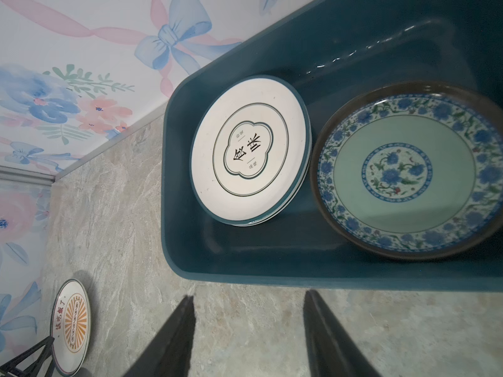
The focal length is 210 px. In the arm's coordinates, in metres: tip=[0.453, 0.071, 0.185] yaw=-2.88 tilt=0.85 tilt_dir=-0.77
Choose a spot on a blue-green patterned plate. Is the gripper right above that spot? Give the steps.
Blue-green patterned plate: at (416, 169)
Spot straight below the gripper: (306, 279)
Gap right in the image ≈ 0.092 m
Gap up in the image ≈ 0.089 m
Image right, in the arm's axes = (cos(yaw), sin(yaw)) = (cos(-2.88), sin(-2.88)) = (-0.966, -0.259)
Image up, in the arm's axes = (-sin(yaw), cos(yaw)) = (0.259, -0.966)
Move = gap right · image right + gap up · image up = 0.092 · (-0.966, -0.259) + 0.089 · (0.259, -0.966) = (-0.066, -0.110) m
Goal = tip + move = (0.453, 0.071) + (-0.066, -0.110) = (0.387, -0.039) m
Length of the move = √((-0.066)² + (-0.110)²) = 0.128 m
Lined up (within 0.02 m)? 0.128 ≥ 0.02, so no
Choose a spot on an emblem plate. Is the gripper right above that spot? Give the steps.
Emblem plate: at (249, 150)
Spot straight below the gripper: (306, 279)
Gap right in the image ≈ -0.076 m
Gap up in the image ≈ 0.136 m
Image right, in the arm's axes = (cos(yaw), sin(yaw)) = (cos(-2.88), sin(-2.88)) = (-0.966, -0.259)
Image up, in the arm's axes = (-sin(yaw), cos(yaw)) = (0.259, -0.966)
Move = gap right · image right + gap up · image up = -0.076 · (-0.966, -0.259) + 0.136 · (0.259, -0.966) = (0.109, -0.112) m
Goal = tip + move = (0.453, 0.071) + (0.109, -0.112) = (0.562, -0.041) m
Length of the move = √(0.109² + (-0.112)²) = 0.156 m
Lined up (within 0.02 m)? 0.156 ≥ 0.02, so no
